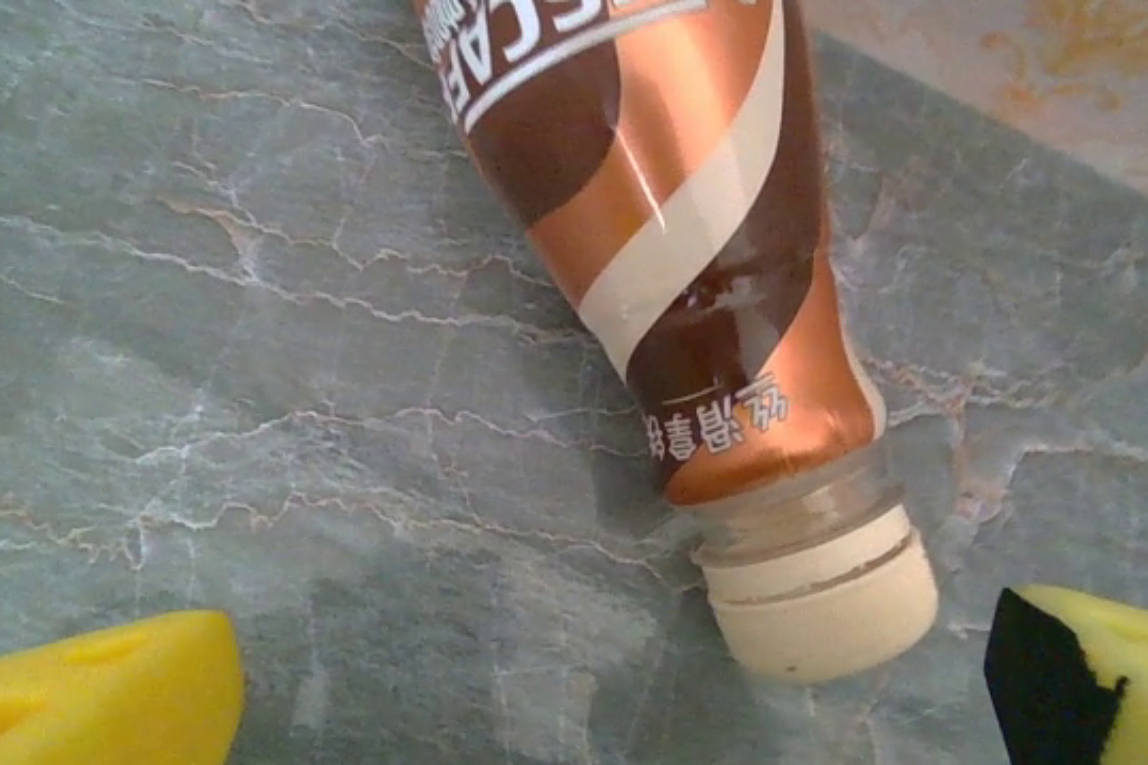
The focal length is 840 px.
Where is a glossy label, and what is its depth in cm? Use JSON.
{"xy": [654, 86], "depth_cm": 10.7}
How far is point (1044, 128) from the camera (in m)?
0.188
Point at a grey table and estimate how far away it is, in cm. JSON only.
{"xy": [186, 342], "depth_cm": 13.5}
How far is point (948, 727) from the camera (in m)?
0.140
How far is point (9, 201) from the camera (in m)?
0.136
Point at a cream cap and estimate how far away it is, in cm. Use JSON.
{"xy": [821, 608], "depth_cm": 11.3}
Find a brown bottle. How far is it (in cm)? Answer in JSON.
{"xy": [633, 192], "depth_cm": 11.0}
